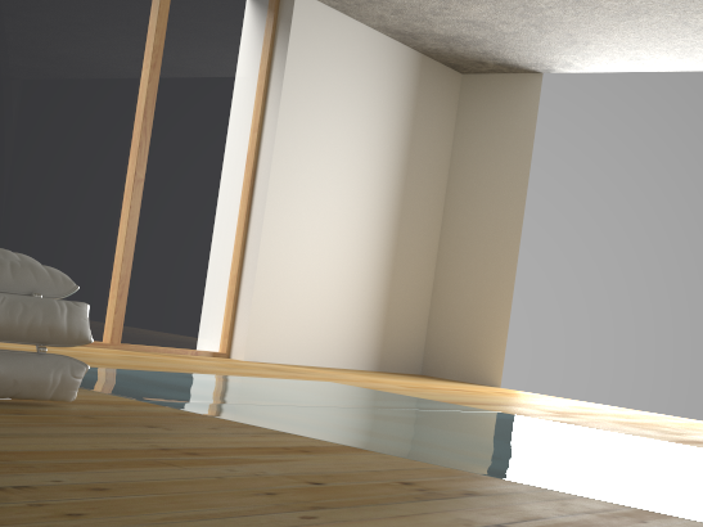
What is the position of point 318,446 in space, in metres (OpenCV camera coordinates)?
(-0.09, 0.50, 3.12)

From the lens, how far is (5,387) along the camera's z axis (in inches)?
123

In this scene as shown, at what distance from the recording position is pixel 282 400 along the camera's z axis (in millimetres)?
4568

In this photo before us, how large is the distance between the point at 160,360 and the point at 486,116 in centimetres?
390

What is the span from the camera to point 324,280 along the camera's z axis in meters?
8.02

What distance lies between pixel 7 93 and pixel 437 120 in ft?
12.6

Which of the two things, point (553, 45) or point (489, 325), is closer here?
point (553, 45)

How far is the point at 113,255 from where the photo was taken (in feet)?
22.0

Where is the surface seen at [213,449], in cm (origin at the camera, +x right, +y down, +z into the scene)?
(-33, 45, 278)

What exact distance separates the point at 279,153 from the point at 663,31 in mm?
2594

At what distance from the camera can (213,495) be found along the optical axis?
6.93 ft

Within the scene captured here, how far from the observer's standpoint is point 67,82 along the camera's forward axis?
20.8 ft

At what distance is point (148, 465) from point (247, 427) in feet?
3.33

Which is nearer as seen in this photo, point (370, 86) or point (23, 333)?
point (23, 333)

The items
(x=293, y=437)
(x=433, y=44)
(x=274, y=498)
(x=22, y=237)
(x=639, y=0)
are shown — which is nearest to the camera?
(x=274, y=498)

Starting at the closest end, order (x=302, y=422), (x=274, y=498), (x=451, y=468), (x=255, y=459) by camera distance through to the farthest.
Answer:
1. (x=274, y=498)
2. (x=255, y=459)
3. (x=451, y=468)
4. (x=302, y=422)

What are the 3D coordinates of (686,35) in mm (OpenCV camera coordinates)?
(2139, -1455, 7197)

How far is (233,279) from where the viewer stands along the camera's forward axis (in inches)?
296

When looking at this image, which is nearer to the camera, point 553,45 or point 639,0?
point 639,0

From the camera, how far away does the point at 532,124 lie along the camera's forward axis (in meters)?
8.77

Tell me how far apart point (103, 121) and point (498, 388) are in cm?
356

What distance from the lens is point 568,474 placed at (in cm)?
323

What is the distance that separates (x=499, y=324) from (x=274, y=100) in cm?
254
